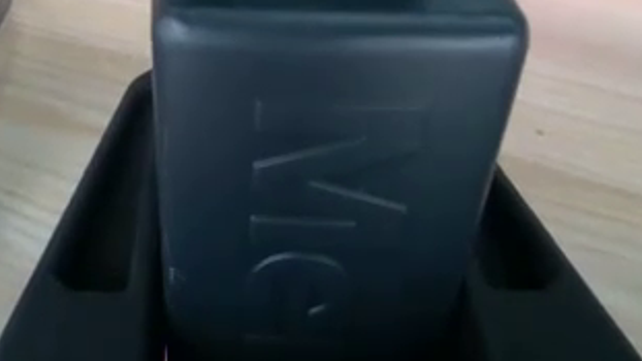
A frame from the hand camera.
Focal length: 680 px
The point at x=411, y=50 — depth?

Around 6.1 cm

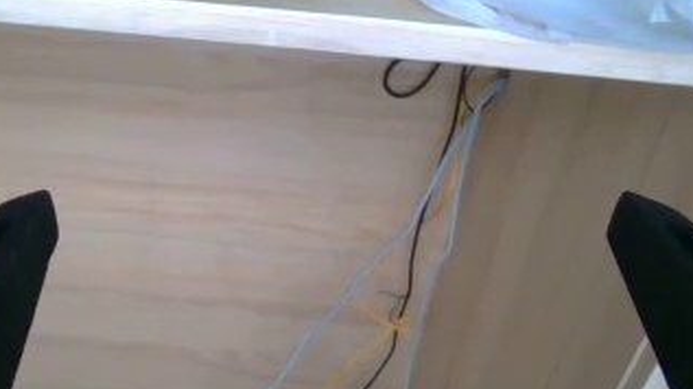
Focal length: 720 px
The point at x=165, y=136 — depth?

Around 83.8 cm

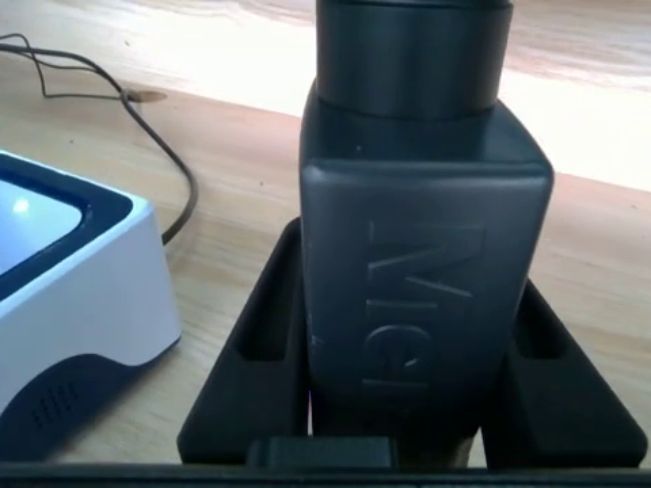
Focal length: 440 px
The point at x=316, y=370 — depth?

Around 7.9 cm

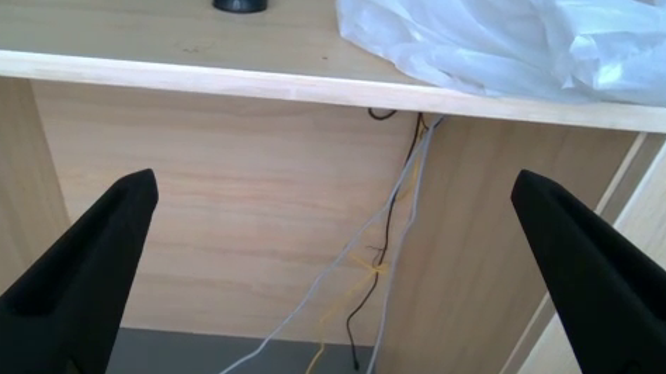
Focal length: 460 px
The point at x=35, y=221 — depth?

Around 80.5 cm

